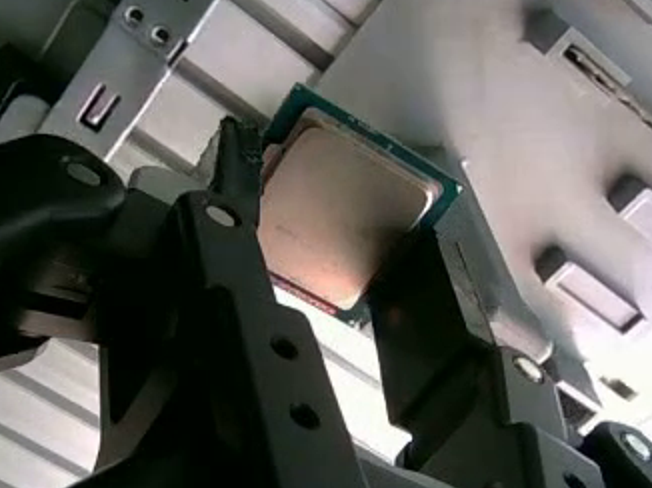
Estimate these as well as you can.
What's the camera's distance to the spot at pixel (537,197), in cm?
37.9 cm

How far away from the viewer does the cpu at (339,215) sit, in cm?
15.1 cm

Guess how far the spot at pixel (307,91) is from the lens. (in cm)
14.3 cm

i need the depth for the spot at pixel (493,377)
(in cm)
12.1 cm

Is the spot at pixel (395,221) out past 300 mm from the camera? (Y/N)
N

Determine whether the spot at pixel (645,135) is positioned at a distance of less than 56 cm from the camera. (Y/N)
Y

